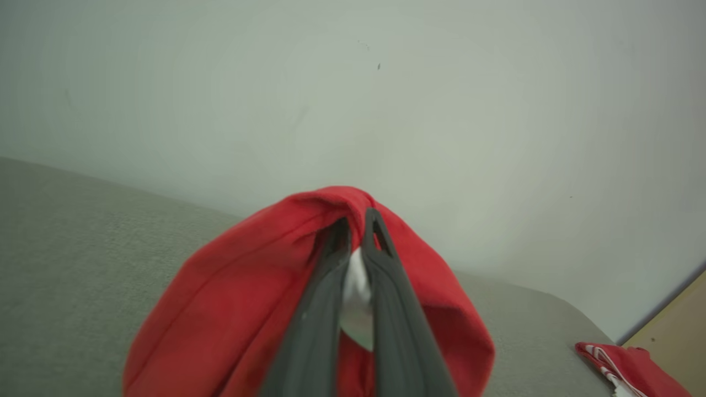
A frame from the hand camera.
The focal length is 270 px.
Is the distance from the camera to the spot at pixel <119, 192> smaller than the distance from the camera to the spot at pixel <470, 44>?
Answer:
Yes
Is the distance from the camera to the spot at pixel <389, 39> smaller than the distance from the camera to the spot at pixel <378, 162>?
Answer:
Yes
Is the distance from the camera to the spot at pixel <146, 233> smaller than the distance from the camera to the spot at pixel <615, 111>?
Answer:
Yes
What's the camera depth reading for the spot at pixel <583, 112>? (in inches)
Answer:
20.5 inches
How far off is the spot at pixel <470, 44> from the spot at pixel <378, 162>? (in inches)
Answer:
9.5 inches
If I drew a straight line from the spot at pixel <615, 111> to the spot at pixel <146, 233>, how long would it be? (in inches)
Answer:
33.0 inches
